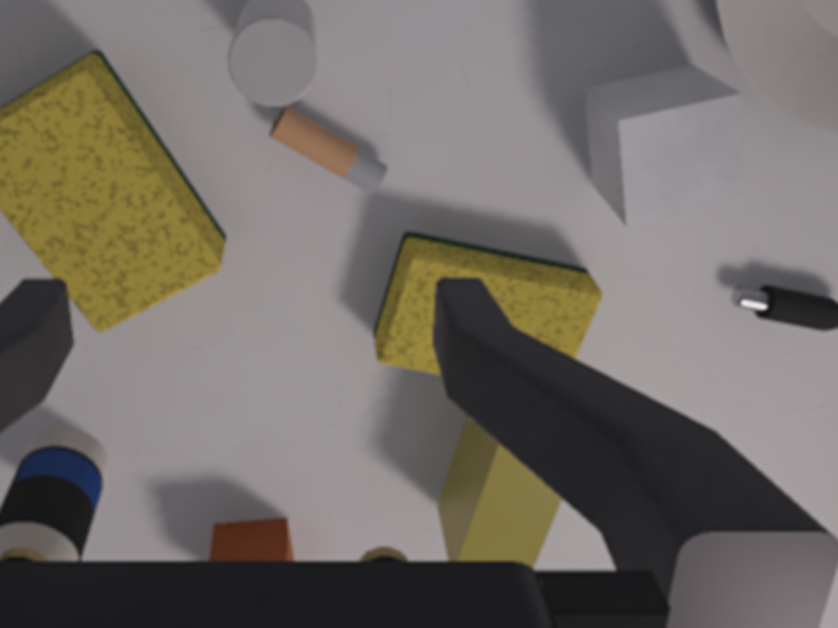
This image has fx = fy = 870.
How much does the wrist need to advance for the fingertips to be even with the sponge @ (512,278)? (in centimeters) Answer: 19.8 centimeters
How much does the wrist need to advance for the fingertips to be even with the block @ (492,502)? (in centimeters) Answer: 17.9 centimeters
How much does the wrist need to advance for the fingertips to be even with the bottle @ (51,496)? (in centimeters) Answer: 17.8 centimeters
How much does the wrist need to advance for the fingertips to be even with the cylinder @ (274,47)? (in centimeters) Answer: 15.7 centimeters
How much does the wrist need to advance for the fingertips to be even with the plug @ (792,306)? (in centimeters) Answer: 20.9 centimeters
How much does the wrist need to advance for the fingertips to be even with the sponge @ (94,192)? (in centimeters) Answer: 18.7 centimeters
